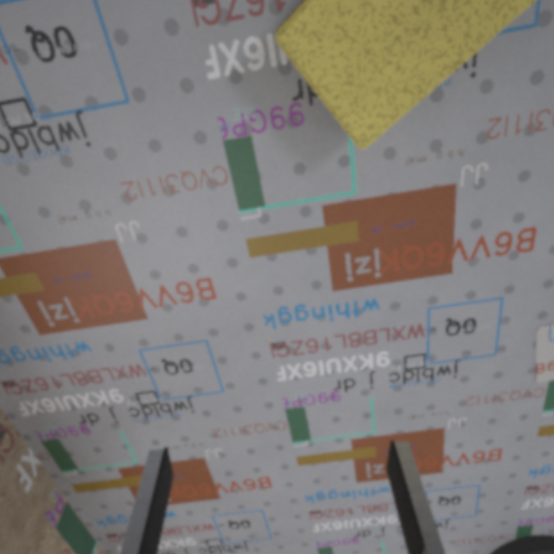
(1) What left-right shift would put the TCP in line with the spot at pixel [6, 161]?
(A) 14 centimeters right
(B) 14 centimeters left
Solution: (B) 14 centimeters left
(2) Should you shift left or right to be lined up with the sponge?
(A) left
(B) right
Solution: (B) right
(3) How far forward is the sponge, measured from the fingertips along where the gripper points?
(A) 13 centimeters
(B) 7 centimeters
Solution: (A) 13 centimeters
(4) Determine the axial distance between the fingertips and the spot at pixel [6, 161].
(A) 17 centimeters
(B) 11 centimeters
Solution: (A) 17 centimeters
